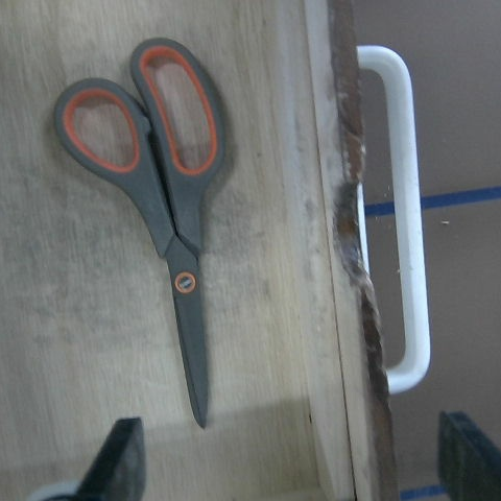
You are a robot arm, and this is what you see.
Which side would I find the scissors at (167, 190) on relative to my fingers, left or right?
Left.
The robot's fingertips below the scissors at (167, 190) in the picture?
Yes.
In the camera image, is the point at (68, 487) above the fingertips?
No.
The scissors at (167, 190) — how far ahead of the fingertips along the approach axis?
9.2 cm.
